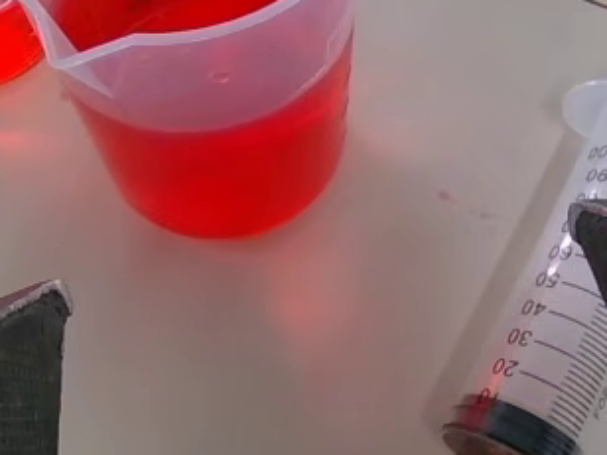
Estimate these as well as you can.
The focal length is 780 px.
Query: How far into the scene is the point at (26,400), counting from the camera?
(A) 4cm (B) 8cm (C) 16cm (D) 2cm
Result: B
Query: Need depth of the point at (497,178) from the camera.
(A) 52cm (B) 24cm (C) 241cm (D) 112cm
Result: B
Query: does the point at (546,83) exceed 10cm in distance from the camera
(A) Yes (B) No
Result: A
